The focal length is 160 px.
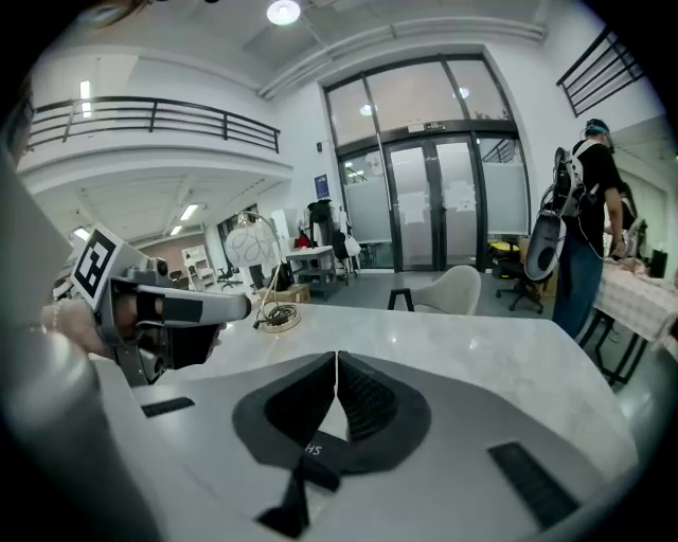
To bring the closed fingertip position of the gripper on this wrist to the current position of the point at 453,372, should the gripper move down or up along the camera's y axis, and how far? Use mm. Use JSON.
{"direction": "down", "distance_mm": 141}

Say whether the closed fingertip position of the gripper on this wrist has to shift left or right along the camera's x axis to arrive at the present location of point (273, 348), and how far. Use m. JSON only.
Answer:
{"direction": "left", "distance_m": 0.180}

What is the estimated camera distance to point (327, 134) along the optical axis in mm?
2461

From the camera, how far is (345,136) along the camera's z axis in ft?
8.411

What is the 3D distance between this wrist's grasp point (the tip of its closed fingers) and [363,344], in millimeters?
324

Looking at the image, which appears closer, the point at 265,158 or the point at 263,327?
the point at 263,327

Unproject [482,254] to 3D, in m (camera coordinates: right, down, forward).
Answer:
(2.450, -0.369, 2.157)

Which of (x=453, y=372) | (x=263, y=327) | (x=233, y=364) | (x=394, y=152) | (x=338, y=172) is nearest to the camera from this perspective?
(x=453, y=372)

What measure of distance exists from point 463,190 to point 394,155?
1.322m

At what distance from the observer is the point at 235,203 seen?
385.3 centimetres

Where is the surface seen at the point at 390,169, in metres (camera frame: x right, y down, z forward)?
(0.939, -1.912, 2.486)

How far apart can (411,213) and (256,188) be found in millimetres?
3576

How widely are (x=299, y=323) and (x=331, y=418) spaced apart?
357 mm

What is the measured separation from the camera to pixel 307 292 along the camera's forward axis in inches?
93.28

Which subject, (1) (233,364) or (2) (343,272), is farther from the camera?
(2) (343,272)

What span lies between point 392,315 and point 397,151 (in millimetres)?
3080

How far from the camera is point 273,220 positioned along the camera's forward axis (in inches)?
129.26

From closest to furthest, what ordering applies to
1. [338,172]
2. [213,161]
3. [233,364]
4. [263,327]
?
[233,364] → [263,327] → [213,161] → [338,172]

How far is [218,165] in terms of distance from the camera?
1725 millimetres

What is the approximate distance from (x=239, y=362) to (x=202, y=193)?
13.431ft

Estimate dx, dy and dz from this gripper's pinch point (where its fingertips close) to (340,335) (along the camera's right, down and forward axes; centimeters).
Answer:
(1.4, 11.9, 34.4)

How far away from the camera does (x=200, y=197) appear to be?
9.093 ft

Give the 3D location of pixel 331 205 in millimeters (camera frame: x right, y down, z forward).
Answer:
(-122, -1225, 2643)

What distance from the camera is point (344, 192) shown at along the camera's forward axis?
3.002m

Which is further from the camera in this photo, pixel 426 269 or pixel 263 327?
pixel 426 269

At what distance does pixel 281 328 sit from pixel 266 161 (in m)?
3.216

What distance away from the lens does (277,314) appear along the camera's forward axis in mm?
526
